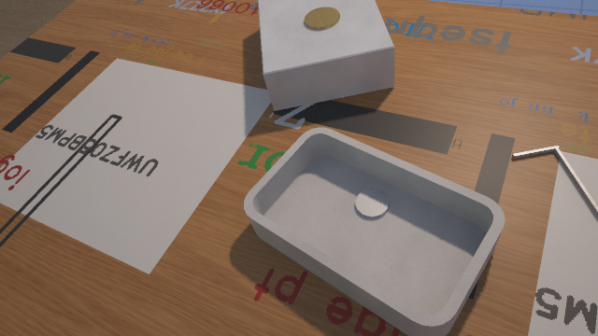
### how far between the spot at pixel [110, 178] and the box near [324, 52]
16.7 centimeters.

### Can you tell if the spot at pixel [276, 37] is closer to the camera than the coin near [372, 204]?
No.

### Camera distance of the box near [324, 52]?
27.5 centimeters.

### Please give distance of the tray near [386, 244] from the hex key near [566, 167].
10.8 centimeters.

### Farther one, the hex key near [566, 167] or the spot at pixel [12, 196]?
The spot at pixel [12, 196].

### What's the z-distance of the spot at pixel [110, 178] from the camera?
28.7 centimeters.

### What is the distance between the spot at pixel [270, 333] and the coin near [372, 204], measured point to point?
8.6 centimeters.

